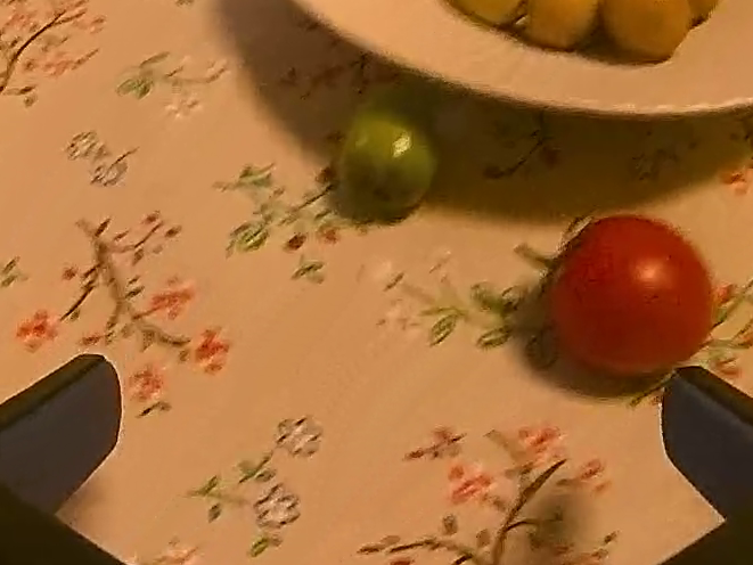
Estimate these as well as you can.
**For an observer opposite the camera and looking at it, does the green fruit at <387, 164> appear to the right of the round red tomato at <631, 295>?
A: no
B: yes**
B: yes

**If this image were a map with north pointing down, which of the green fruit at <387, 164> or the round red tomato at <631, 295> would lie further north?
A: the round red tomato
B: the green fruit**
A: the round red tomato

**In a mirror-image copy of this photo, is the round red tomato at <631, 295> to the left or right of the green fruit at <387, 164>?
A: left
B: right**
A: left

